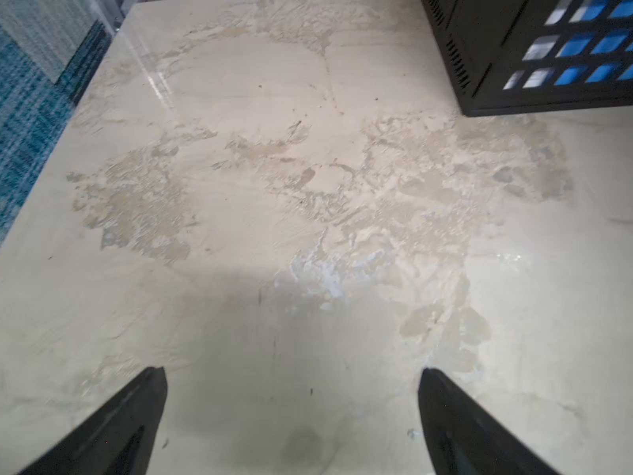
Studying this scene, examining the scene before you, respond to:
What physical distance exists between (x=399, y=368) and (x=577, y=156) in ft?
0.644

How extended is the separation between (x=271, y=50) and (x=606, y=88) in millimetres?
281

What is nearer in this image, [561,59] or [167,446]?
[167,446]

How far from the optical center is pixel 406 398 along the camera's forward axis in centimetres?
14.6

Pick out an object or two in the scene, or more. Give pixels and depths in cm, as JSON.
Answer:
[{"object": "black perforated file holder", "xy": [543, 53], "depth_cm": 18.4}]

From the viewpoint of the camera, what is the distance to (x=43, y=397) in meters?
0.146

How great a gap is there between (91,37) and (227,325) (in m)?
0.447

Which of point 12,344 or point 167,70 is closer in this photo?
point 12,344

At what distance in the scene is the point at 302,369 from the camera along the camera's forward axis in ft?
0.496

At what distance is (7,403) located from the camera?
14.5 cm

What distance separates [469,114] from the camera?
22.3 centimetres

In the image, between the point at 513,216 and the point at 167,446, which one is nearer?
the point at 167,446

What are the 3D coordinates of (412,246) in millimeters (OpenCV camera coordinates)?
(62, 5, 181)

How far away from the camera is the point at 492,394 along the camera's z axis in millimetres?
147

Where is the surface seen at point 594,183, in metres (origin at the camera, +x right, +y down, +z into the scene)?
(0.190, -0.035, 0.198)

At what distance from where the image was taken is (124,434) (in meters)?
0.069

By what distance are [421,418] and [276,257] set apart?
11.3cm

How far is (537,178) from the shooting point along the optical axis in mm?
201
